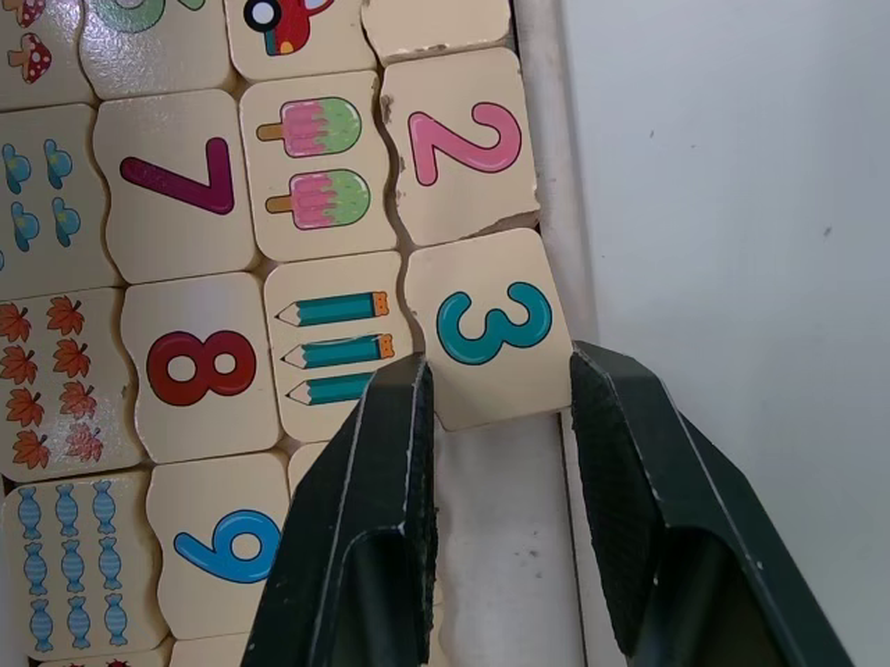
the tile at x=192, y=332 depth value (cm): 11
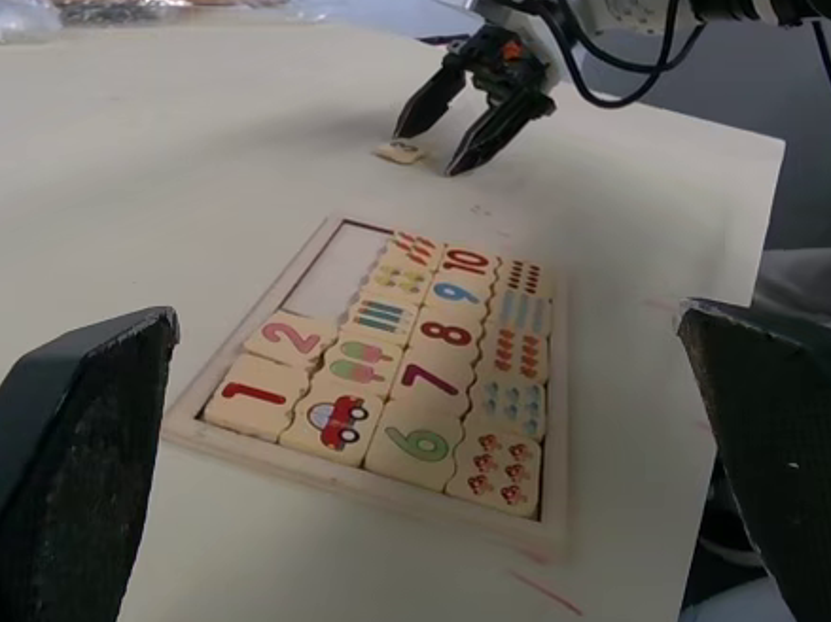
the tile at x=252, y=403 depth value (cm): 26
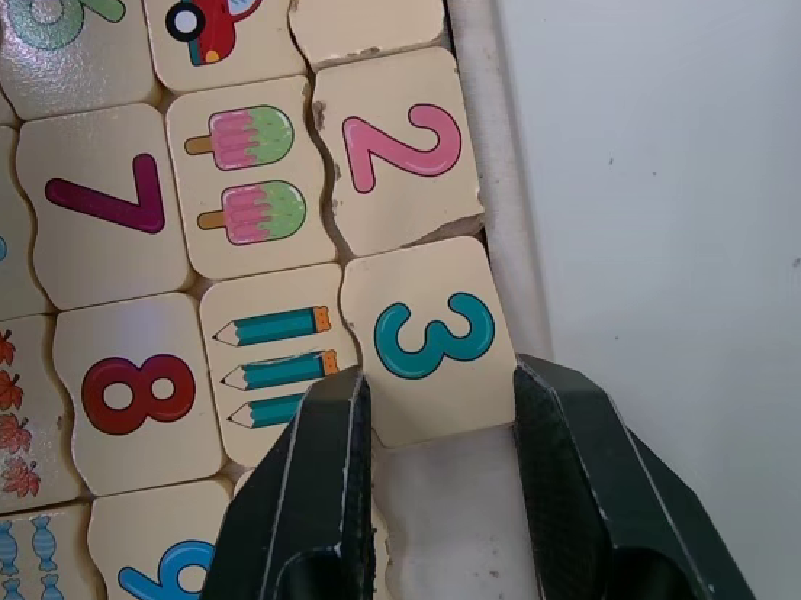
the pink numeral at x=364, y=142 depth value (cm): 11
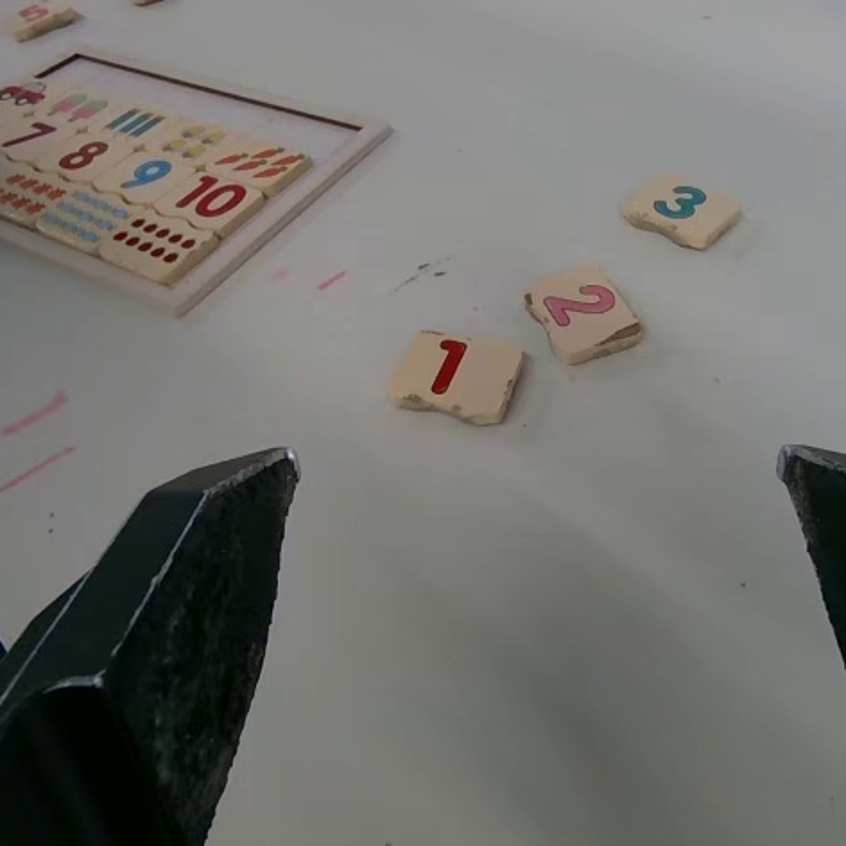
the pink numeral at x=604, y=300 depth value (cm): 22
